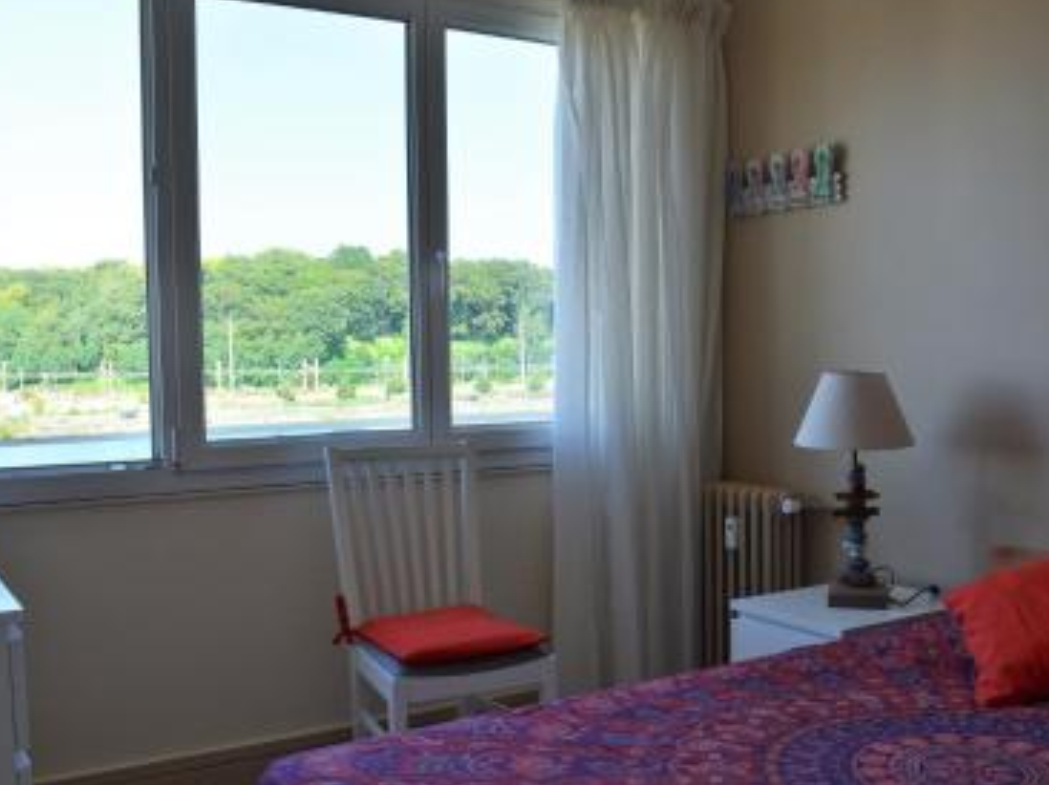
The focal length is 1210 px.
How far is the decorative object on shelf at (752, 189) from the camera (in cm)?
385.9
